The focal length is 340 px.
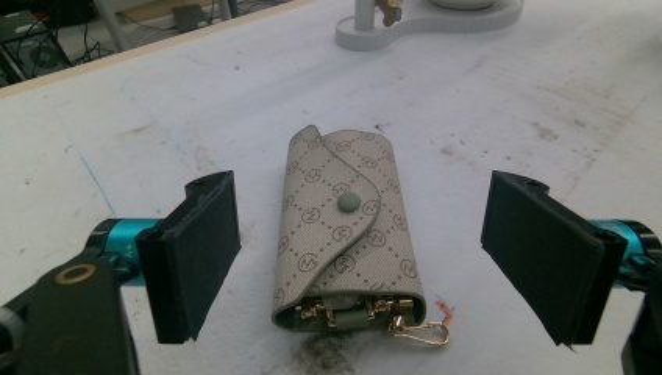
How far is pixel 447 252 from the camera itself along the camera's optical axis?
17.0cm

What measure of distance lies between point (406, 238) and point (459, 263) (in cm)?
3.5

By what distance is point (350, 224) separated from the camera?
14.5 centimetres

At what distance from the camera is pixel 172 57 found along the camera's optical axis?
336 mm

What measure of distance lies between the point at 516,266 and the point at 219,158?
0.188 m

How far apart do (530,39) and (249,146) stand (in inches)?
12.35

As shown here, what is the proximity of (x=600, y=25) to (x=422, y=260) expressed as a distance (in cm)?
38.8

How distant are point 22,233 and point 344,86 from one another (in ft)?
0.771

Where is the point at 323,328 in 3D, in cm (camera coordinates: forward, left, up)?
(14.2, 0.3, -5.9)

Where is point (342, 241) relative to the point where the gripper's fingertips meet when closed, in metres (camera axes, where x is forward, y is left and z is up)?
(0.025, 0.005, -0.014)

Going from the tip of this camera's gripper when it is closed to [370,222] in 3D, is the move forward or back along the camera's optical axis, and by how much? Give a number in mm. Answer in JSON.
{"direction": "forward", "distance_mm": 29}

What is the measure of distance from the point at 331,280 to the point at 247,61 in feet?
0.856

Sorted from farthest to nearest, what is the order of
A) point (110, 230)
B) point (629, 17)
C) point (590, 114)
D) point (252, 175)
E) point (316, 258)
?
point (629, 17)
point (590, 114)
point (252, 175)
point (316, 258)
point (110, 230)

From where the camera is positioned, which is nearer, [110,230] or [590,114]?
[110,230]

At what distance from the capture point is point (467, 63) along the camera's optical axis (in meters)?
0.314

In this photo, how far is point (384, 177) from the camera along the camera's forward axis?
0.176 m

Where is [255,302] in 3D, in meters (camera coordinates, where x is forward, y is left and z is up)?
(0.154, 0.035, -0.052)

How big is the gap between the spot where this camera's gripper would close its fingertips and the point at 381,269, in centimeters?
3.6

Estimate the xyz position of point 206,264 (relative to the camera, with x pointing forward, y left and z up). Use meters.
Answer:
(0.082, 0.030, -0.019)

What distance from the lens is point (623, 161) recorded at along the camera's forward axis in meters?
0.215

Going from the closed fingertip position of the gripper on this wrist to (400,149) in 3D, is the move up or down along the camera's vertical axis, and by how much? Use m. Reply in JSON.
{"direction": "up", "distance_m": 0.033}

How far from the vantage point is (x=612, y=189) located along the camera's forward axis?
7.79 inches

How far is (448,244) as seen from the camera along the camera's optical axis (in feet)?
0.570

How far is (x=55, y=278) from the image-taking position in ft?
0.204

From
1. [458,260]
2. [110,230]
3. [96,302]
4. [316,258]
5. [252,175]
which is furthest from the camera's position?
[252,175]

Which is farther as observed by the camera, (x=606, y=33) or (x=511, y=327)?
(x=606, y=33)

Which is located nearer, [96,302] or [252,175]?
[96,302]
